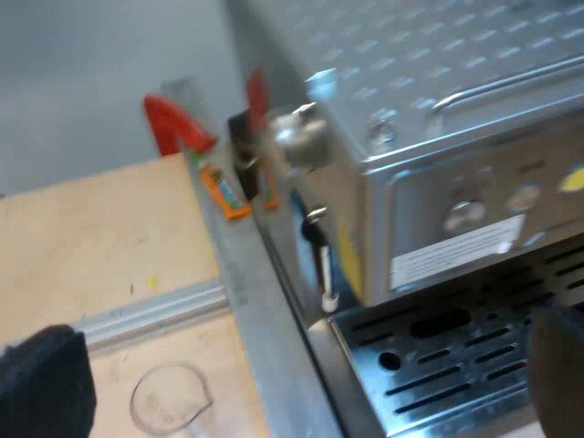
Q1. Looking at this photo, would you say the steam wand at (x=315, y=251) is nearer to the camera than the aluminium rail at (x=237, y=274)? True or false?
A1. true

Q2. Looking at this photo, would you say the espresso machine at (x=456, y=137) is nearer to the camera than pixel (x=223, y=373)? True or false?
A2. true

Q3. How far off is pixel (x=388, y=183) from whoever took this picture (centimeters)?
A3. 21.5 centimeters from the camera.

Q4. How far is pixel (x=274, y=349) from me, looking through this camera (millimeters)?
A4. Roughly 465 millimeters.

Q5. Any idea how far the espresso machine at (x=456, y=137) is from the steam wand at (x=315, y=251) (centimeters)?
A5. Roughly 21.0 centimeters.

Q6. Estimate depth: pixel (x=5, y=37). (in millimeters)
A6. 948 millimeters or so.

